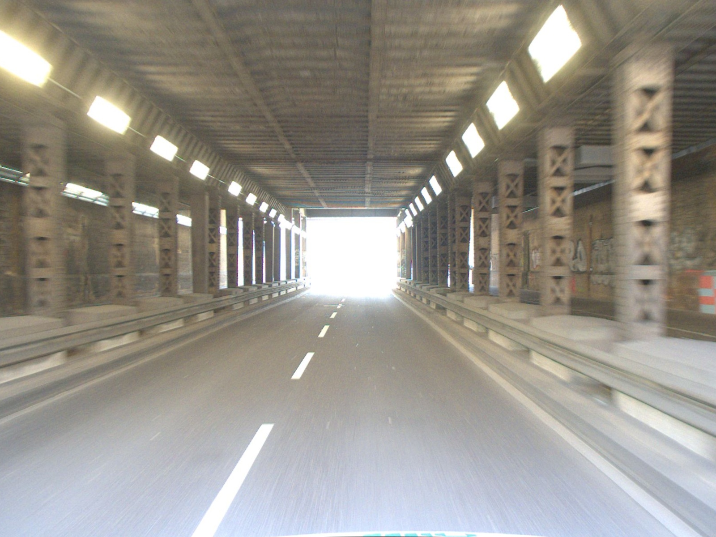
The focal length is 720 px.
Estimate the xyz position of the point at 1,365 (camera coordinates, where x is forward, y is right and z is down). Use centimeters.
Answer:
(845, -409, 106)

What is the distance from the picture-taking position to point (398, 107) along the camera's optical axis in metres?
15.1

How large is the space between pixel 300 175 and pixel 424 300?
6.97 meters

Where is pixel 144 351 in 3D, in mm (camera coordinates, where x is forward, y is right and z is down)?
(12762, -3726, 1379)

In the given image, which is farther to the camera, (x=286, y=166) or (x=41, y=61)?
(x=286, y=166)

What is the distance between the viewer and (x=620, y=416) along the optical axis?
6.45 metres

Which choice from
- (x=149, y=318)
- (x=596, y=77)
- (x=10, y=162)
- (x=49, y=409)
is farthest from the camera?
(x=10, y=162)

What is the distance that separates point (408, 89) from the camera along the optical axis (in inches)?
548

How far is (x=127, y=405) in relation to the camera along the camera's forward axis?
325 inches

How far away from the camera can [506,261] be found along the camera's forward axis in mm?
14441

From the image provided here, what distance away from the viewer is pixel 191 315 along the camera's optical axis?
18.0 m

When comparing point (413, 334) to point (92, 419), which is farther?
point (413, 334)

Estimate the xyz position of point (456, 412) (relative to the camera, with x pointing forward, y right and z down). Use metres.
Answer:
(7.67, 1.05, 1.46)

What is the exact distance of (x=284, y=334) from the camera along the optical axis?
16703mm

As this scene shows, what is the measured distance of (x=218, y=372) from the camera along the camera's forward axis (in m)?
10.8

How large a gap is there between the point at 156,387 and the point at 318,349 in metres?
4.32

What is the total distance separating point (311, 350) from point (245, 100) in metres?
5.00

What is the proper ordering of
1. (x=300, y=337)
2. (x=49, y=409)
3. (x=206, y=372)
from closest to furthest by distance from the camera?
(x=49, y=409) → (x=206, y=372) → (x=300, y=337)

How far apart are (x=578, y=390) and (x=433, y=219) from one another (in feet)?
73.8

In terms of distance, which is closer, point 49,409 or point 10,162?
point 49,409

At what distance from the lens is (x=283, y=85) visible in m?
13.4

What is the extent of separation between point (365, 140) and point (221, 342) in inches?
269

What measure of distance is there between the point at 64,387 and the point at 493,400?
542 centimetres
